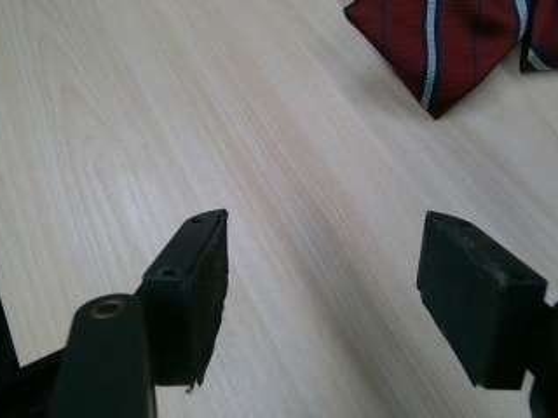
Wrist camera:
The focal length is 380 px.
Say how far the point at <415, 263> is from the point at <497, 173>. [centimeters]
5.1
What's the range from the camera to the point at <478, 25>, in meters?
0.150
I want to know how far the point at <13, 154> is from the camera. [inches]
8.0
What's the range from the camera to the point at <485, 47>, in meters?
0.152
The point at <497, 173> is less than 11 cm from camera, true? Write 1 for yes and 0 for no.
0
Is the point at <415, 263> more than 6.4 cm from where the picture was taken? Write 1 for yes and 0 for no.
1
